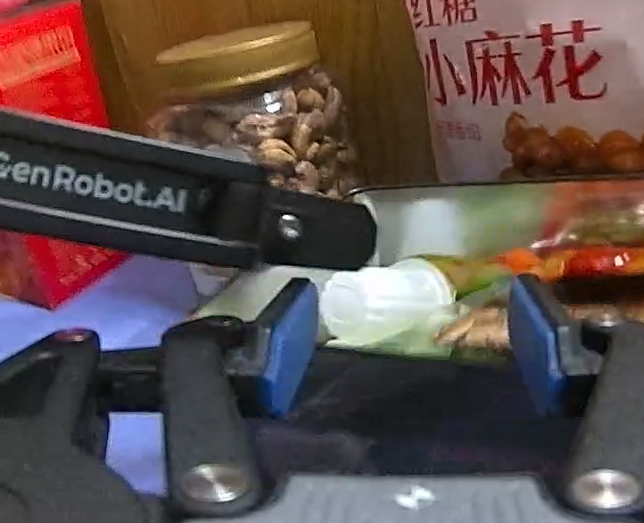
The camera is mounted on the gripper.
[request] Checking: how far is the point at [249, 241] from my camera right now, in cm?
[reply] 12.8 cm
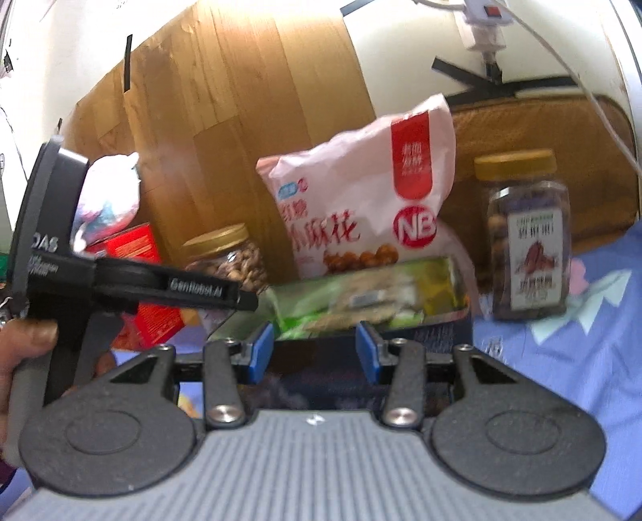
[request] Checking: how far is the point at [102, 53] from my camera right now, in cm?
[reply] 40.7 cm
